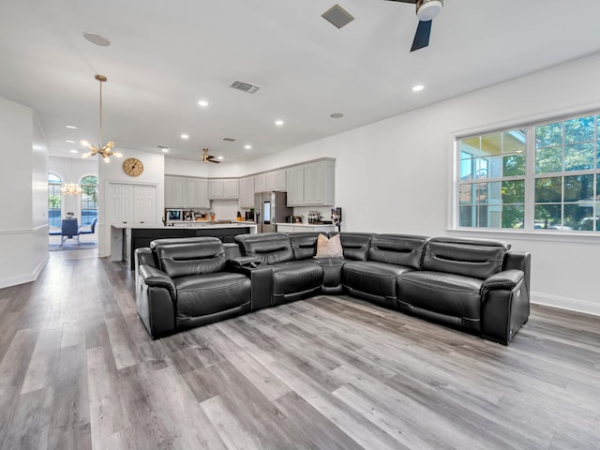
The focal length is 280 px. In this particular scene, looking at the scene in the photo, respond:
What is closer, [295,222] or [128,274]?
[128,274]

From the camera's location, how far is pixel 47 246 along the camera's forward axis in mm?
6875

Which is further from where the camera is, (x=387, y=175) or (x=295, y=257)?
(x=387, y=175)

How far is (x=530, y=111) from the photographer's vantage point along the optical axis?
3.77m

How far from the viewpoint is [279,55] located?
3.30 metres

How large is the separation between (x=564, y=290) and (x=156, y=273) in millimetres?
4982

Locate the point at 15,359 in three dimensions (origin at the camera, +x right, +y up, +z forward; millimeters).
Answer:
(-2357, -1115, 2291)

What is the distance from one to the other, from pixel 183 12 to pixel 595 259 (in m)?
5.32

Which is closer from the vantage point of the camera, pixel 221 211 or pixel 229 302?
pixel 229 302

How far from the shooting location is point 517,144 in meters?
4.04

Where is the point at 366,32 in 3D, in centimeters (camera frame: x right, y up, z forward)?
(69, 200, 288)

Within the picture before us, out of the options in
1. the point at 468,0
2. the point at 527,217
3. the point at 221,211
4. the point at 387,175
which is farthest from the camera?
the point at 221,211

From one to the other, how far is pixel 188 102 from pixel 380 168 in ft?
12.2

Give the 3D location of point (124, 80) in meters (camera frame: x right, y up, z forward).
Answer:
(-2.47, 2.03, 3.88)

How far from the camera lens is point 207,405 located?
176 cm

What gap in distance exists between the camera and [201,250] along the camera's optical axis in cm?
361

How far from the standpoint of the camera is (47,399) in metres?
1.80

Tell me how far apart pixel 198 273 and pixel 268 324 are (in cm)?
112

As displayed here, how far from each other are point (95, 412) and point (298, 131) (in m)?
5.84

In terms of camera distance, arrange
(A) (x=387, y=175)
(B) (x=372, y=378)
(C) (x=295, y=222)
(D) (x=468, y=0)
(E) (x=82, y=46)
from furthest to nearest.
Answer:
(C) (x=295, y=222), (A) (x=387, y=175), (E) (x=82, y=46), (D) (x=468, y=0), (B) (x=372, y=378)

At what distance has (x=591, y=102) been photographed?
3.34 meters

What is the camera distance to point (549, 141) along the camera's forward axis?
376 cm

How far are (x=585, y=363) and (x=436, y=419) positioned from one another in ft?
5.39
